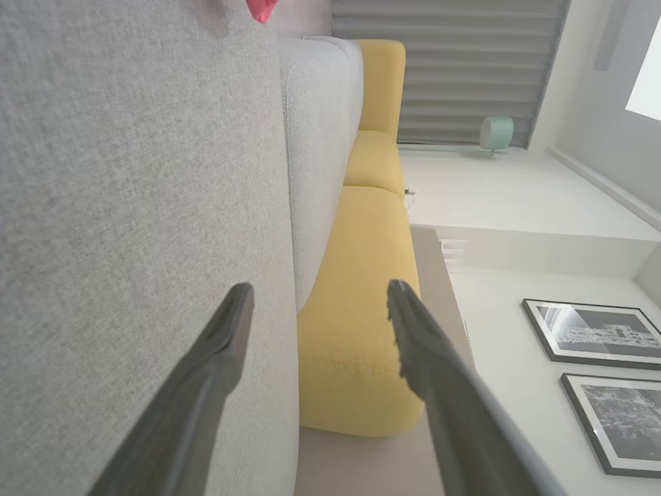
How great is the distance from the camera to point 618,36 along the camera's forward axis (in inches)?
110.34

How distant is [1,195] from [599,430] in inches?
66.45

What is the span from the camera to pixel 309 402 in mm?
832

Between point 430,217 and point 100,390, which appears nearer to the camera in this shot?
point 100,390

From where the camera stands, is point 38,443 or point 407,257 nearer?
point 38,443

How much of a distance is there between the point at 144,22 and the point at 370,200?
1.480 meters

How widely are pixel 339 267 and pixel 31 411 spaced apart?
3.273ft

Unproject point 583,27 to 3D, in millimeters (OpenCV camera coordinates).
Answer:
(2275, -1989, 3061)

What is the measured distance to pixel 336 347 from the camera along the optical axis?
0.808 metres

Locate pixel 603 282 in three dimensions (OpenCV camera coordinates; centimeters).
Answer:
(167.5, 20.9, 206.9)

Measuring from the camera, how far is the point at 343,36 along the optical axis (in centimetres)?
333.8

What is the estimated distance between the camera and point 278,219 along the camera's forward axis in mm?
353

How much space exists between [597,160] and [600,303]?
1665 millimetres

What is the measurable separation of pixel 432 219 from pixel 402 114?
77.51 inches

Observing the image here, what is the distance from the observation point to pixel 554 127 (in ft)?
11.539

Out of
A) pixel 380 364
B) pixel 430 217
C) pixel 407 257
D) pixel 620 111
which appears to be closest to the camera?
pixel 380 364

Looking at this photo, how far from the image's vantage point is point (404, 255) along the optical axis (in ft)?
3.978

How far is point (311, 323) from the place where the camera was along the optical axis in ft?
2.836

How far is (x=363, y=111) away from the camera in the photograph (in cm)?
276.6

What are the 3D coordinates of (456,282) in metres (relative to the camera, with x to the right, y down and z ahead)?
(0.757, 0.207, 2.040)

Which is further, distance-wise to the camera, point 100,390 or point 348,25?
point 348,25

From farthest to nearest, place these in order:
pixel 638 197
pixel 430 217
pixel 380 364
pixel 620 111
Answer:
pixel 620 111 → pixel 638 197 → pixel 430 217 → pixel 380 364

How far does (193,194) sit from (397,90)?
2896mm
